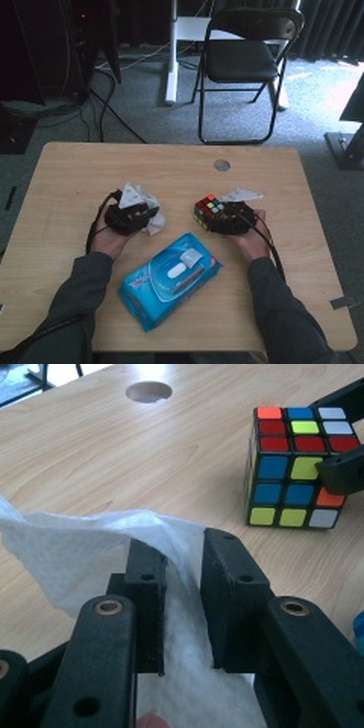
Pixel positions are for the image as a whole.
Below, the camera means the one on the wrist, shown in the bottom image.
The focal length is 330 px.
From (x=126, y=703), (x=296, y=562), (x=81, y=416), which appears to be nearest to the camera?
(x=126, y=703)

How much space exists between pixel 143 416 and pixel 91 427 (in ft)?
0.169

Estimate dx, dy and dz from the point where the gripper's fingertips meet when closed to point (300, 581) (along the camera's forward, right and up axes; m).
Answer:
(0.089, 0.071, -0.014)

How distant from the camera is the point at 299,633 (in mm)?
63

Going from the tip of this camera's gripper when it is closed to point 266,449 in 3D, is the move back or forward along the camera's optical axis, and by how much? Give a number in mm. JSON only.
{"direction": "forward", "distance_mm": 73}

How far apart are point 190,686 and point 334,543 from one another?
17.6 centimetres

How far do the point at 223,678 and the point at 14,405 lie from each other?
354 mm

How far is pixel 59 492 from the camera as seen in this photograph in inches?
9.61

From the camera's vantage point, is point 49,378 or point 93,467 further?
point 49,378

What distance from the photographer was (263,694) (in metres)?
0.069

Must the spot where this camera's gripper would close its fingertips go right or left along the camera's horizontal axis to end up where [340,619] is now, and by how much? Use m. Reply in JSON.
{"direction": "right", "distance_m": 0.087}

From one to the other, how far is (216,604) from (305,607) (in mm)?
21

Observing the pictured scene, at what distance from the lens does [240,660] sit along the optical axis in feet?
0.260

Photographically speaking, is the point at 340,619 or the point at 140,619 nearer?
the point at 140,619

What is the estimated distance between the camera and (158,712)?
8.2cm

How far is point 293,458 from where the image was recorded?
0.187 metres

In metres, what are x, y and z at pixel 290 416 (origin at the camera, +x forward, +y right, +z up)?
(0.211, 0.067, 0.081)

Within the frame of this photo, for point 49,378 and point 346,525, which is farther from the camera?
point 49,378

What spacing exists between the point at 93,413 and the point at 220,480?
0.154 metres

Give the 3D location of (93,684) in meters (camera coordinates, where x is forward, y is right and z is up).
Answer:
(0.050, -0.014, -0.021)

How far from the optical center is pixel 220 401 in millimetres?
340

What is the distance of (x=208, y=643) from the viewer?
0.283ft

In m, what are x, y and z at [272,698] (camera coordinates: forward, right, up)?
(0.067, 0.018, -0.030)

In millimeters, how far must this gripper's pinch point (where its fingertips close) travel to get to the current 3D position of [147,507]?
130

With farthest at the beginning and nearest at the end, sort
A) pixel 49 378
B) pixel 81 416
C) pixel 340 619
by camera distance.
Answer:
pixel 49 378 > pixel 81 416 > pixel 340 619

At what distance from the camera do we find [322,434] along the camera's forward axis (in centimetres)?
19.6

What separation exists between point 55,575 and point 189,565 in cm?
5.8
